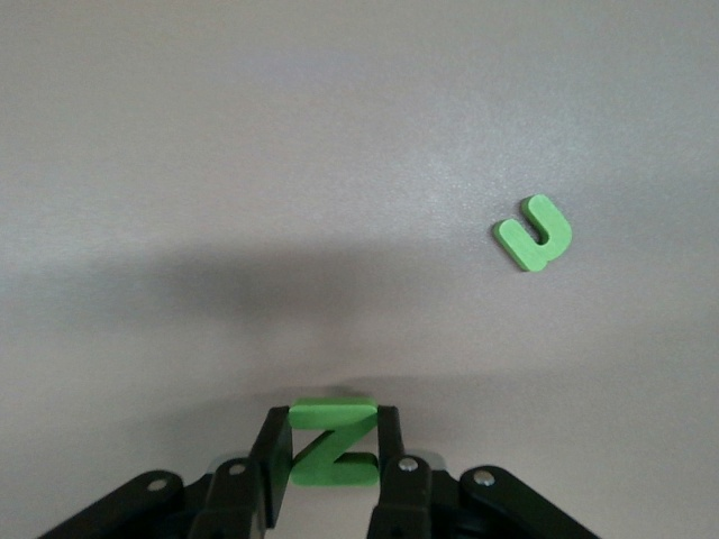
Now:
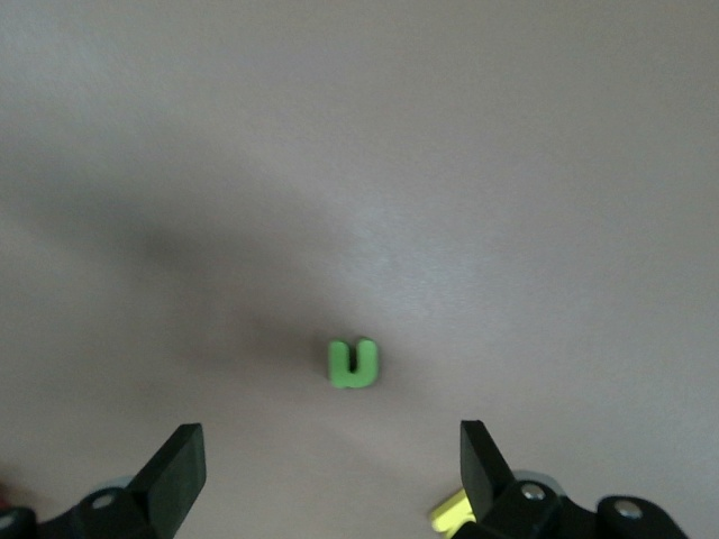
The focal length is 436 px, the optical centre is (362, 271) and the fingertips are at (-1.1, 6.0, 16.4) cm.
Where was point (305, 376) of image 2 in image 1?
[492, 285]
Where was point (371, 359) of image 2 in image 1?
[554, 214]
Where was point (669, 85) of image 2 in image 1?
out of view
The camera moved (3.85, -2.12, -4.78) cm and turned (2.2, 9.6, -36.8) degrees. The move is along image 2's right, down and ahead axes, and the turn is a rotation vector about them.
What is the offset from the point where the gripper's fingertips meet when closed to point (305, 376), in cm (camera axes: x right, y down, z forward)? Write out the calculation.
In image 1: (492, 285)
Lens distortion: small
Corrected for the turn = (492, 285) rotated by (-2.2, -9.6, 36.8) degrees = (383, 351)
Parallax in x = 383 - 305 = 78 px
Pixels from centre = 383 - 362 = 21 px
Depth = (focal length · move right - pixels from centre · move ahead) / parallax = (436 · 3.85 - 21 · (-4.78)) / 78 = (1678.6 - (-100.38)) / 78 = 1778.98 / 78 = 22.8 cm
Right of the camera = (x - centre x) · depth / focal length = (305 - 362) · 22.8 / 436 = -3.0 cm
Down from the camera = (y - centre y) · depth / focal length = (376 - 271) · 22.8 / 436 = 5.5 cm
From the fingertips = (right, down, depth) - fingertips = (-3.0, 5.5, 22.8) - (-1.1, 6.0, 16.4) = (-1.9, -0.5, 6.4) cm
Between the fingers? no
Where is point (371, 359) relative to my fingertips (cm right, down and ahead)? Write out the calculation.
In image 1: (554, 214)
Lens distortion: small
Corrected for the turn = (554, 214) rotated by (-2.2, -9.6, 36.8) degrees = (468, 330)
Parallax in x = 468 - 371 = 97 px
Pixels from centre = 468 - 362 = 106 px
Depth = (focal length · move right - pixels from centre · move ahead) / parallax = (436 · 3.85 - 106 · (-4.78)) / 97 = (1678.6 - (-506.68)) / 97 = 2185.28 / 97 = 22.5 cm
Right of the camera = (x - centre x) · depth / focal length = (371 - 362) · 22.5 / 436 = 0.5 cm
Down from the camera = (y - centre y) · depth / focal length = (359 - 271) · 22.5 / 436 = 4.5 cm
From the fingertips = (right, down, depth) - fingertips = (0.5, 4.5, 22.5) - (-1.1, 6.0, 16.4) = (1.6, -1.5, 6.1) cm
Between the fingers? no
